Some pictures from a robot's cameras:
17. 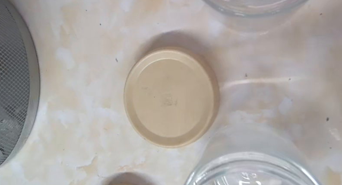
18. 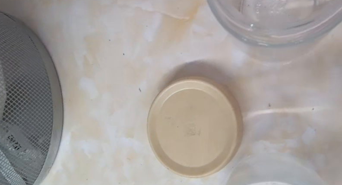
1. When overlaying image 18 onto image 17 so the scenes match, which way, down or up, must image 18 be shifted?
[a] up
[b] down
a
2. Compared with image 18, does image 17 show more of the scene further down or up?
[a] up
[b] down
b
